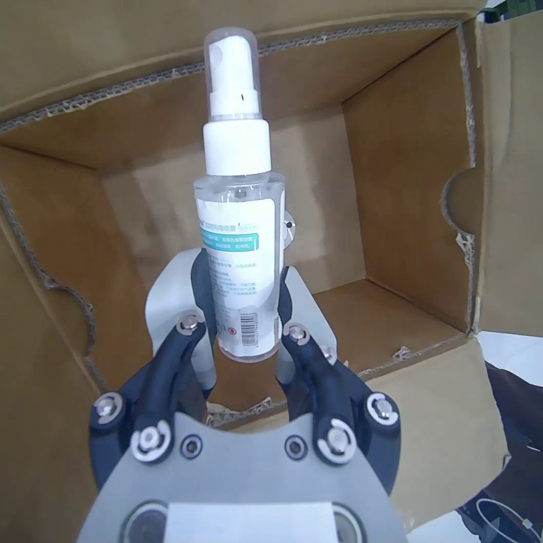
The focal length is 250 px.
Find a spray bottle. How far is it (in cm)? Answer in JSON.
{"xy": [239, 198], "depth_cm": 9.5}
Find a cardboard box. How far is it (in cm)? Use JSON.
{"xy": [427, 136], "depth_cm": 19.9}
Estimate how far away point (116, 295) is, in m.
0.23
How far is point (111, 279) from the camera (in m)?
0.23
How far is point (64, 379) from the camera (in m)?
0.15
